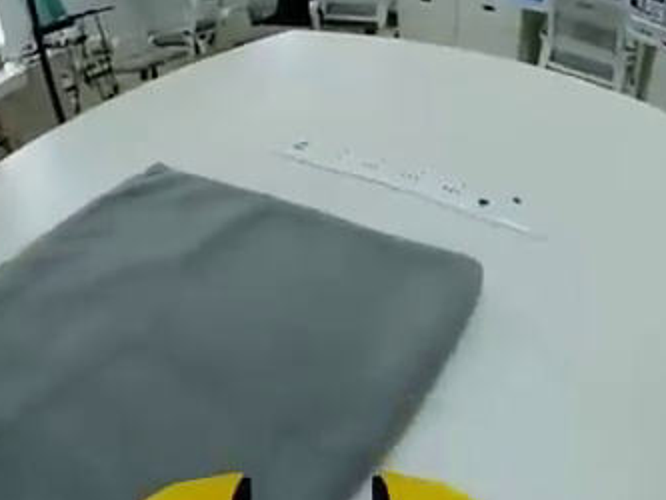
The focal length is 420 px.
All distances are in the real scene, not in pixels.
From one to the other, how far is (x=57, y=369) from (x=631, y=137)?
2.420 feet

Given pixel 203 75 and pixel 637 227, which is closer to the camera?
pixel 637 227

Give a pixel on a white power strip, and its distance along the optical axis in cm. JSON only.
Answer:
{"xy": [405, 183], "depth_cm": 38.3}

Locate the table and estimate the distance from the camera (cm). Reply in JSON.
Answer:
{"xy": [637, 403], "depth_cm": 19.6}

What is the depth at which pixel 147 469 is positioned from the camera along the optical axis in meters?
0.181

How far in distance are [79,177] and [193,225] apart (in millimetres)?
228

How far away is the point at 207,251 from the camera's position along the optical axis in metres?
0.317

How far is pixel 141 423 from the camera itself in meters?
0.203

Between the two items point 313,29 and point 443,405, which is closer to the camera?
point 443,405

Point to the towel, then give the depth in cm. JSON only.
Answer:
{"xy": [197, 333], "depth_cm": 25.3}

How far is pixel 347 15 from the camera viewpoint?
2.605 meters

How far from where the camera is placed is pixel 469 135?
1.541ft

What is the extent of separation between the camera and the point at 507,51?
2263mm

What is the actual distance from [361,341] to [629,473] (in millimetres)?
182

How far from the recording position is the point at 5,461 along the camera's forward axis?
0.173 m

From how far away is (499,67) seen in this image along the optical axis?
2.388ft

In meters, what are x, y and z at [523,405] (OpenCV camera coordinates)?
(0.108, 0.084, 0.207)

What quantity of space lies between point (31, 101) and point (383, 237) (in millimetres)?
2583

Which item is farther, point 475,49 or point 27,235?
point 475,49

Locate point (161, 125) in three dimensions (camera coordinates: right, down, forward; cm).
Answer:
(-24.1, -18.4, 54.7)
